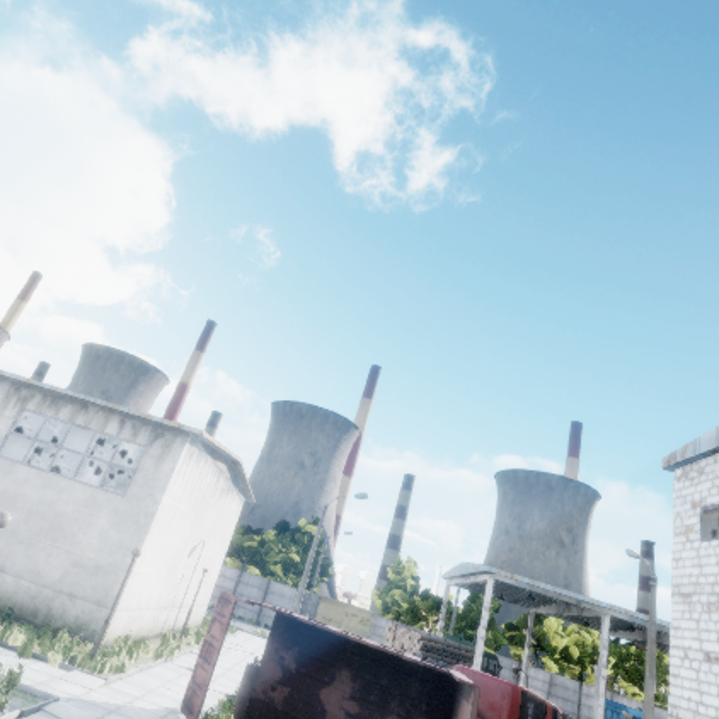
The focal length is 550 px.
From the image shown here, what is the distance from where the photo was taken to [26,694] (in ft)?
39.9

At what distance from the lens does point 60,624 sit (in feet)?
61.6

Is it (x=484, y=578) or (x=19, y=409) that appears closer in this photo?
(x=19, y=409)

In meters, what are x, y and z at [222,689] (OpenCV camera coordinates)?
(-4.84, 11.38, 19.10)

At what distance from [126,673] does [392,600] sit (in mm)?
58464

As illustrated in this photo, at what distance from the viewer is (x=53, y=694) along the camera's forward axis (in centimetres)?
1278

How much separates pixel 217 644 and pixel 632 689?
62.1 metres

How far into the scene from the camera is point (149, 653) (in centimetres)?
2061

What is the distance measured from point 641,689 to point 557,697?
11.2 metres

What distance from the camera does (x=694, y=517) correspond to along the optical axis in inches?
703

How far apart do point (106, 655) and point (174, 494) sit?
602cm

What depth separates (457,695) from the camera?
12.9 meters

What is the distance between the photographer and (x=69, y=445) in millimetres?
37167

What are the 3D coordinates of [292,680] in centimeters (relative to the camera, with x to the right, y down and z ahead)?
(-189, 862, 1495)

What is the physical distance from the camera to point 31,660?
1487 centimetres

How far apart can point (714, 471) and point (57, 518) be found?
73.7ft

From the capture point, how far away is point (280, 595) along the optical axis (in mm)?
49835

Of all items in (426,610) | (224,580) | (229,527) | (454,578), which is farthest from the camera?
(426,610)

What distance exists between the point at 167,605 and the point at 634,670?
183 feet

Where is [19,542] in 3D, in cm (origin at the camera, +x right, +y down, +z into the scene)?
(-1261, 674, 1970)

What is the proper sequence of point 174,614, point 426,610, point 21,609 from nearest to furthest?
point 21,609 → point 174,614 → point 426,610

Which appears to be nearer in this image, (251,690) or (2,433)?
(251,690)

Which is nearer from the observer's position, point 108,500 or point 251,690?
point 251,690
